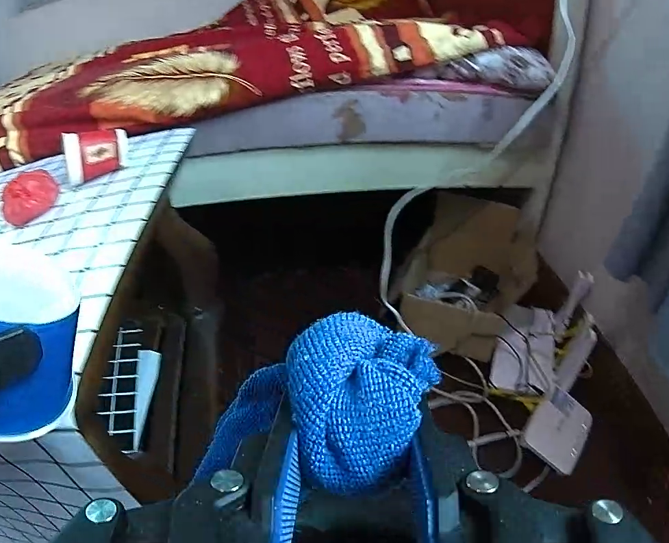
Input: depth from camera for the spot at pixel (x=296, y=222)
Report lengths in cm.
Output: approx. 122.5 centimeters
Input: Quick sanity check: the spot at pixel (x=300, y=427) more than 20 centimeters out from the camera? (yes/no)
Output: no
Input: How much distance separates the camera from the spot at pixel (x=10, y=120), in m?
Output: approx. 0.582 meters
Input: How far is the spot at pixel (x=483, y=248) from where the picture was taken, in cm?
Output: approx. 92.6 centimeters
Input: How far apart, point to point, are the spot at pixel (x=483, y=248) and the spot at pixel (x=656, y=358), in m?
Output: approx. 0.564 meters
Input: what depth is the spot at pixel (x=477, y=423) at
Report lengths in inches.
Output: approx. 26.3 inches
